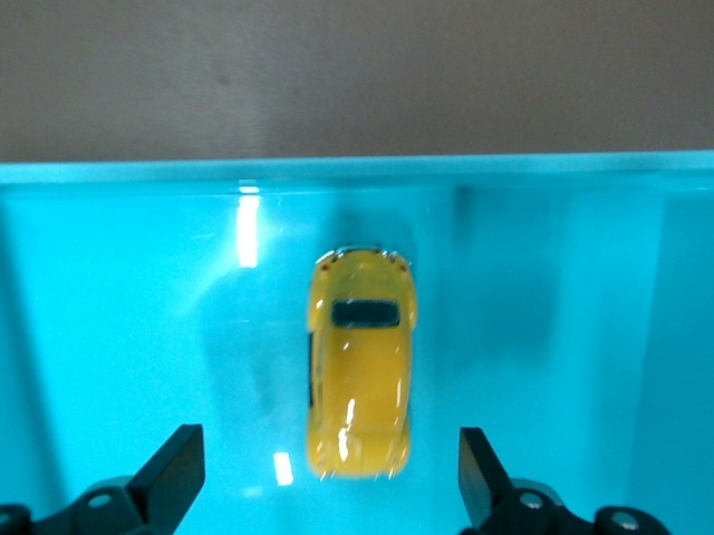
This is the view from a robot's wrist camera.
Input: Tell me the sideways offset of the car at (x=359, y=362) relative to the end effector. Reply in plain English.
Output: The left/right gap between the gripper fingers and the car at (x=359, y=362) measures 0.010 metres to the right.
